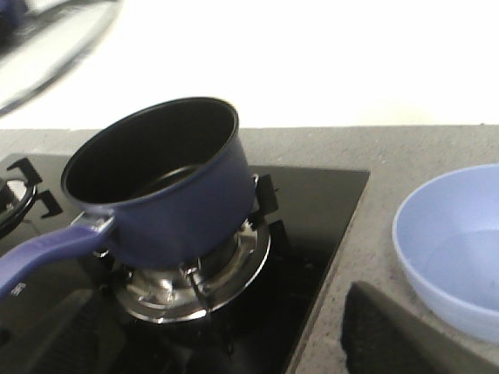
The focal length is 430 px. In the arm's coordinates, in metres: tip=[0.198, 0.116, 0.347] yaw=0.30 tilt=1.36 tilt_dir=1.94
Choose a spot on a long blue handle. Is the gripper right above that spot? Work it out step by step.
Long blue handle: at (15, 279)
Spot straight below the gripper: below the image
Error right in the image ≈ -0.149 m
Error up in the image ≈ 0.116 m
Image right, in the arm's axes = (cos(yaw), sin(yaw)) = (cos(0.30), sin(0.30)) = (0.955, 0.296)
Image up, in the arm's axes = (-sin(yaw), cos(yaw)) = (-0.296, 0.955)
Move = error right * image right + error up * image up = -0.149 * (0.955, 0.296) + 0.116 * (-0.296, 0.955) = (-0.177, 0.067) m
New position = tip + move = (0.198, 0.116) + (-0.177, 0.067) = (0.021, 0.183) m
Length of the move = sqrt((-0.177)^2 + 0.067^2) = 0.189 m
Lined up (within 0.02 m)? 0.189 >= 0.02, so no
